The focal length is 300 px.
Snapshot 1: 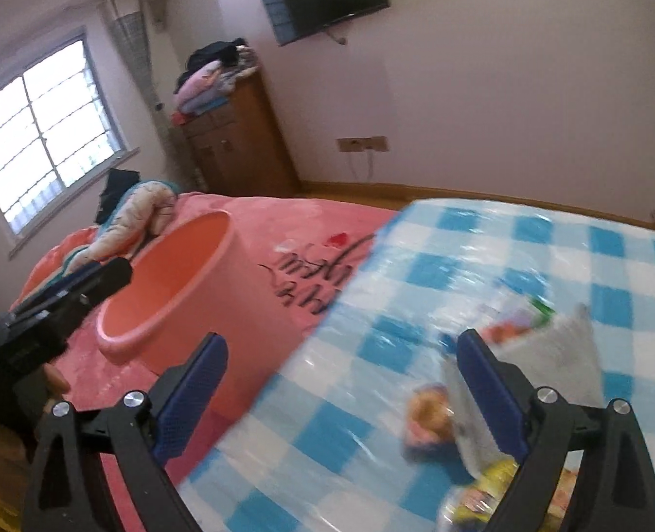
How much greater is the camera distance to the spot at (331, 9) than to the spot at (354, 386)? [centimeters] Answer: 76.3
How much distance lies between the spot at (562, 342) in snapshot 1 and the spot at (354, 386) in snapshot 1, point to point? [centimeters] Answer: 19.2
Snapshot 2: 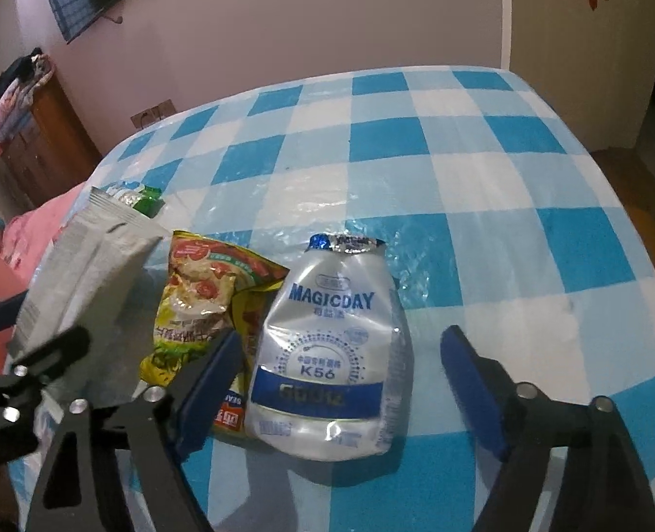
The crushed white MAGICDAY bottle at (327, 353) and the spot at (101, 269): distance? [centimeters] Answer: 13.6
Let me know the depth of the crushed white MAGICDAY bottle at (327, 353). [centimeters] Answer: 10.3
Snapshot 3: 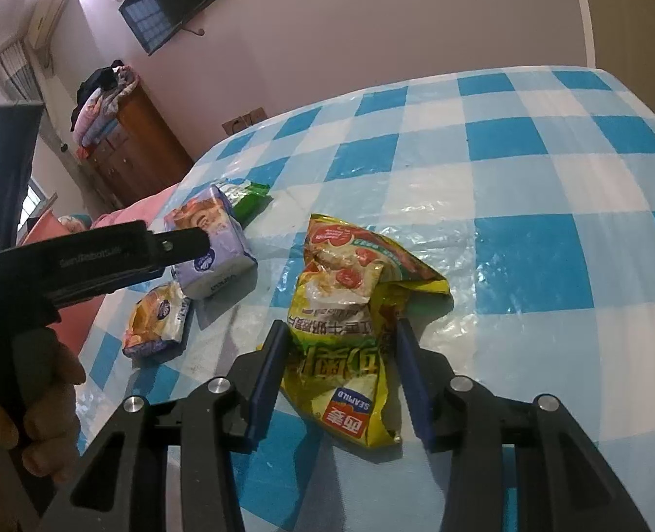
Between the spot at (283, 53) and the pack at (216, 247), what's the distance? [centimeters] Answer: 138.5
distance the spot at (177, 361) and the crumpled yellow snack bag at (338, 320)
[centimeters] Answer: 13.9
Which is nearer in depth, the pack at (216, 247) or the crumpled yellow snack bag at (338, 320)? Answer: crumpled yellow snack bag
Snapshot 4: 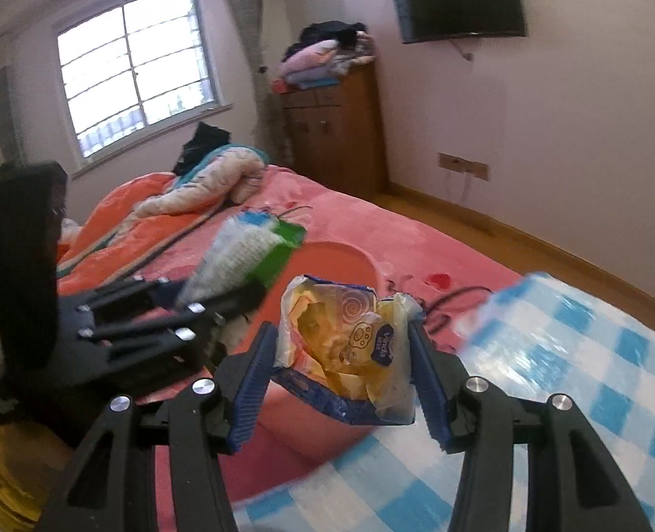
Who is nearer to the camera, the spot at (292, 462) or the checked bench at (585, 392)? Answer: checked bench at (585, 392)
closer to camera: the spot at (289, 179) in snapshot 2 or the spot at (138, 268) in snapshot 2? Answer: spot at (138, 268) in snapshot 2
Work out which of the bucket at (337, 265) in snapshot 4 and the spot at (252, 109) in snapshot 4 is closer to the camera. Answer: bucket at (337, 265) in snapshot 4
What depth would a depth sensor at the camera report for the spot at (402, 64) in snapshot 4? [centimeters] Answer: 143.6
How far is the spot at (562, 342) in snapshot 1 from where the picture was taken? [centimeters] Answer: 17.2
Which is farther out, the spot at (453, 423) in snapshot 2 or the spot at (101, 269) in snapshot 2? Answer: spot at (101, 269) in snapshot 2
